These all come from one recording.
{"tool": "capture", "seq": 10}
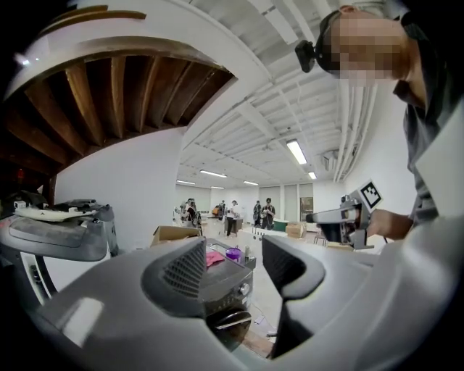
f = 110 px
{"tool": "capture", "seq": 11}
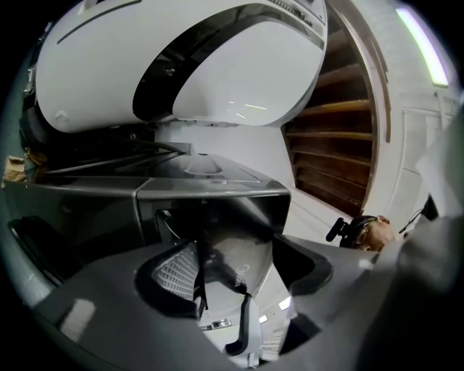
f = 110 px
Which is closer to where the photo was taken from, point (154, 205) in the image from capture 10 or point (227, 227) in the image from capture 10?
Point (154, 205) in the image from capture 10
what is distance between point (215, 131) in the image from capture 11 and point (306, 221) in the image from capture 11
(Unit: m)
2.19 metres
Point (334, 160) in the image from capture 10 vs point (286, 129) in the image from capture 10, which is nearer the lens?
Point (286, 129) in the image from capture 10
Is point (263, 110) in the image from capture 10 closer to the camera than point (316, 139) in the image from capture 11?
No
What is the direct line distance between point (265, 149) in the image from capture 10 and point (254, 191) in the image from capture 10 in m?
3.97 metres
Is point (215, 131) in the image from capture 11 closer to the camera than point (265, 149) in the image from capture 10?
Yes
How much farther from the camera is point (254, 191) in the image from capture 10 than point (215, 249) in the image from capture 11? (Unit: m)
5.71 metres
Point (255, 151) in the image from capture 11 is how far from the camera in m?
1.54 metres
